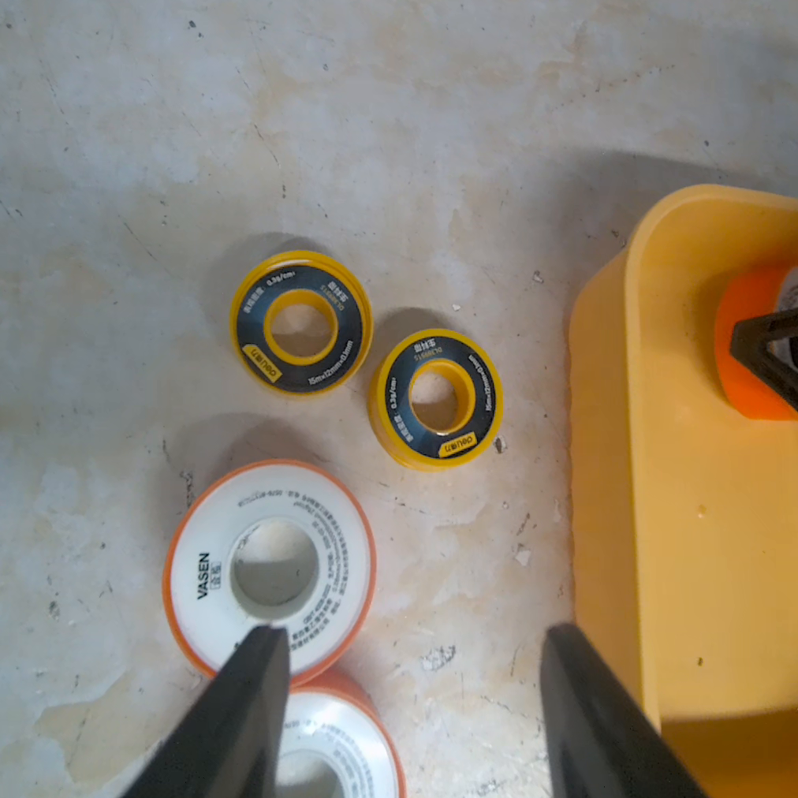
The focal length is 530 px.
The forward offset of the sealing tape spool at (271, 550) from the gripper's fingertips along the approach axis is 0.090m.
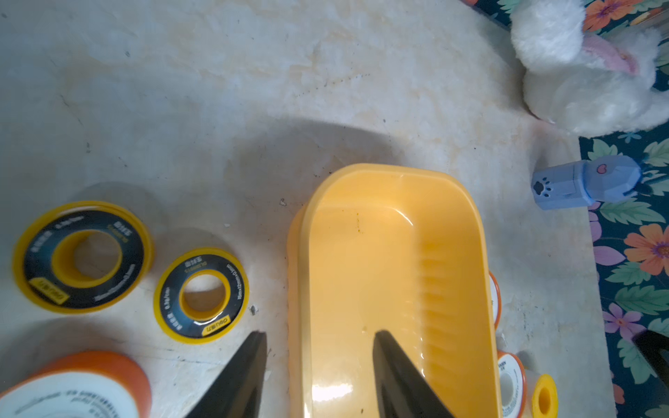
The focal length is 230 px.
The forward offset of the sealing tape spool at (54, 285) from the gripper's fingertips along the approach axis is 0.030m.
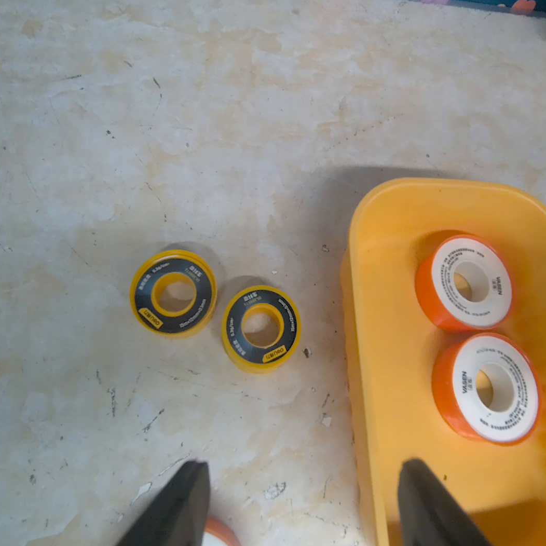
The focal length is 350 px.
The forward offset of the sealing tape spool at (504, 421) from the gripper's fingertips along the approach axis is 0.105m.
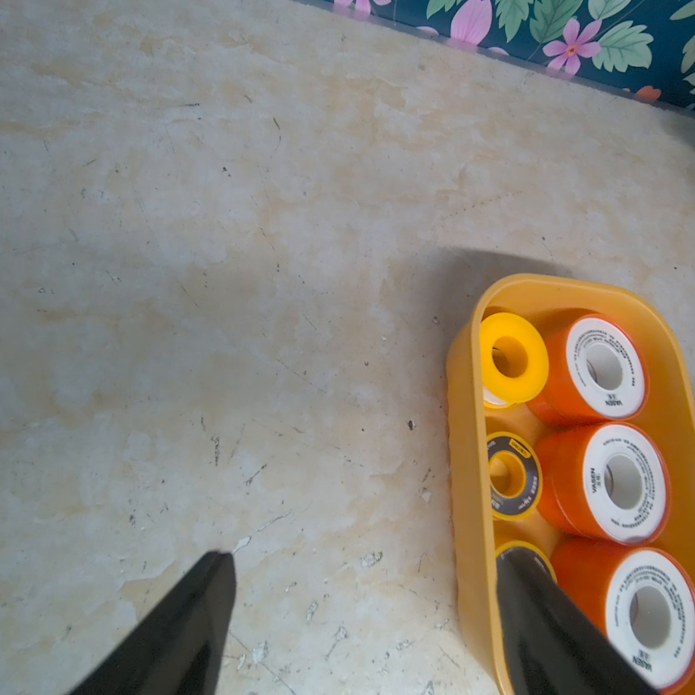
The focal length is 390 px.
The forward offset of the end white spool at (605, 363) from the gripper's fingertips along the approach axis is 0.183m.
